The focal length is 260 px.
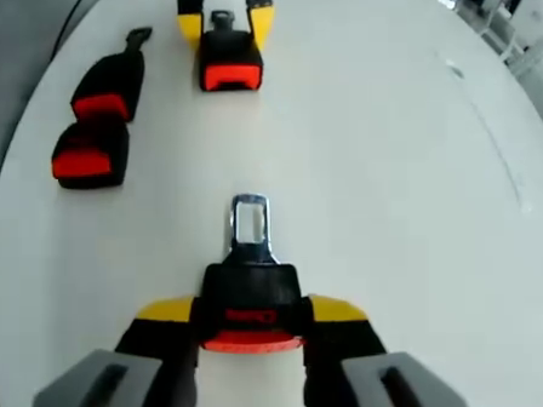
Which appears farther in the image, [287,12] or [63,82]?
[287,12]

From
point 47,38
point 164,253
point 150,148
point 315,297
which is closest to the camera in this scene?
point 315,297

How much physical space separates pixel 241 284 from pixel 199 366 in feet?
0.19

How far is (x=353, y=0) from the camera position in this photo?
14.53 inches

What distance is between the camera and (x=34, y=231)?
4.81 inches

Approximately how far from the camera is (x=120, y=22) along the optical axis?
229mm

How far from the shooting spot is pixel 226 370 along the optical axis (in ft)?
0.40

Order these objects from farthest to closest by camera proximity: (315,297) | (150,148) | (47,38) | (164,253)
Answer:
(47,38), (150,148), (164,253), (315,297)

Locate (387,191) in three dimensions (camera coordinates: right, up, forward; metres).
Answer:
(0.091, 0.008, 0.187)

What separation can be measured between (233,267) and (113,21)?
1.149 feet

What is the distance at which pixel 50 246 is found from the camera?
0.402ft

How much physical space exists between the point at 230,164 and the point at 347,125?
0.11 meters

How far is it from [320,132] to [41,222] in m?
0.22

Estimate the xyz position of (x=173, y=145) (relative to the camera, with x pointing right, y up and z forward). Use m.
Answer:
(-0.069, 0.041, 0.169)

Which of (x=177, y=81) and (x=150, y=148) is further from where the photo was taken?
(x=177, y=81)

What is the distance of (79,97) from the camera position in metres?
0.13

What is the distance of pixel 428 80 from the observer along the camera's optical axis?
281 millimetres

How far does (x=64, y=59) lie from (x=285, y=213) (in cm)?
30.0

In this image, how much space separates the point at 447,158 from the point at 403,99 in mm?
81

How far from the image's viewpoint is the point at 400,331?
14.5 cm

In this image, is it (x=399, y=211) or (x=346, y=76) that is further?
(x=346, y=76)

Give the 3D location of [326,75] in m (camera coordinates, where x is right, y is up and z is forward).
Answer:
(0.059, 0.127, 0.232)

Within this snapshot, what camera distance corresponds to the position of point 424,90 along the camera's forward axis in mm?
265
